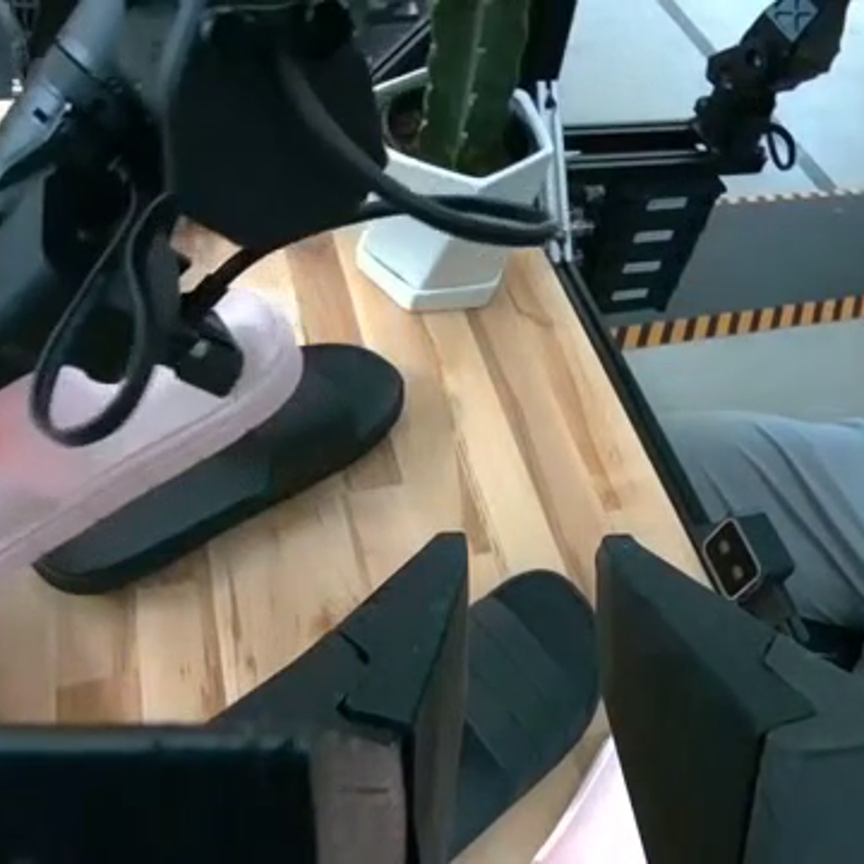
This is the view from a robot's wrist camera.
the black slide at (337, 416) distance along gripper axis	38.9 centimeters
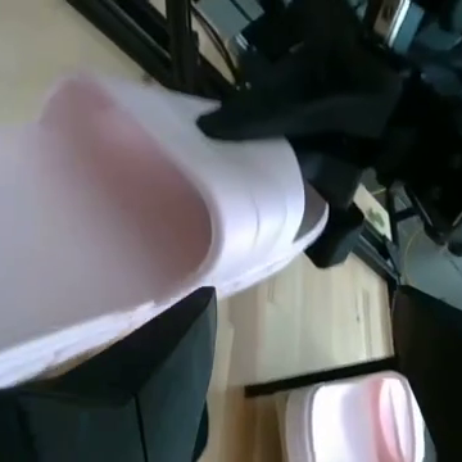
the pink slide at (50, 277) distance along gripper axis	2.8 centimeters
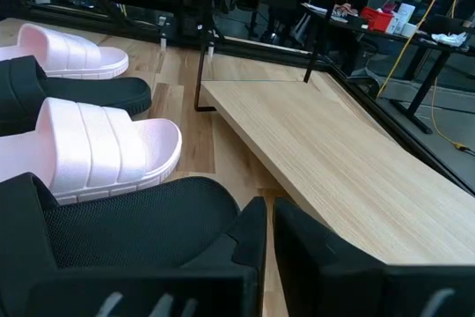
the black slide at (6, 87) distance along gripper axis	17.9 centimeters
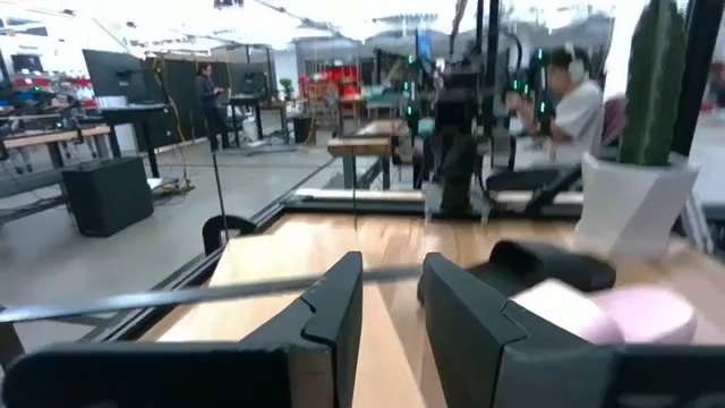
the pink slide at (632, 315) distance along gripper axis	21.2 centimeters
